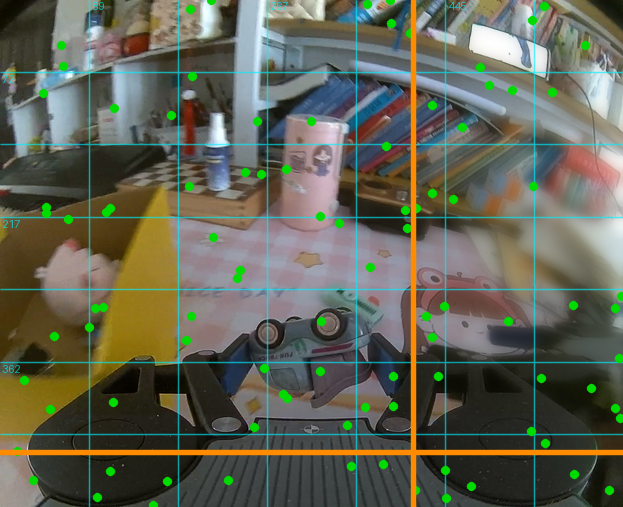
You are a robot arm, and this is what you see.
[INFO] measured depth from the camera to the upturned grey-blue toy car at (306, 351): 12.3 cm.
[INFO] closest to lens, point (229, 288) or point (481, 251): Point (229, 288).
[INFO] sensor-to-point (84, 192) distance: 42.3 cm.
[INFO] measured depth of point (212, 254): 36.0 cm.
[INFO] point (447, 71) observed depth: 46.1 cm.
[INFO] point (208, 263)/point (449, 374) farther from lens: Point (208, 263).
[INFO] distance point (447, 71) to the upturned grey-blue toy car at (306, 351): 63.0 cm.
